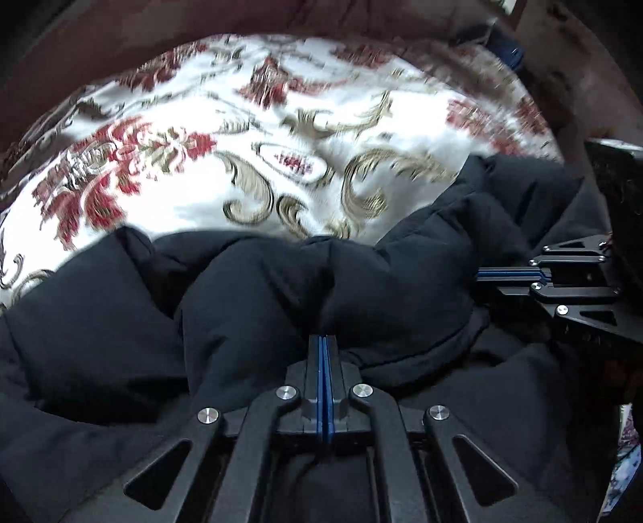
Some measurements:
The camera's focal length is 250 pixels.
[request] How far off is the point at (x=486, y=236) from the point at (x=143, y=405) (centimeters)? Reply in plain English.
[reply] The distance from the point at (x=143, y=405) to the point at (x=486, y=236) is 20.8 centimetres.
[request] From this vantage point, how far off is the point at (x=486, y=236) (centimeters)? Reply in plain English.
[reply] The scene depth at the point at (x=486, y=236) is 12.6 centimetres.
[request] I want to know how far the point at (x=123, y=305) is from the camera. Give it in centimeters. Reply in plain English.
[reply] From the viewpoint of this photo, the point at (x=123, y=305) is 9.3 centimetres away.
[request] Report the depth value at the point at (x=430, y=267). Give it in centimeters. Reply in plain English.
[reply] Looking through the camera, the point at (x=430, y=267) is about 11.3 centimetres away.
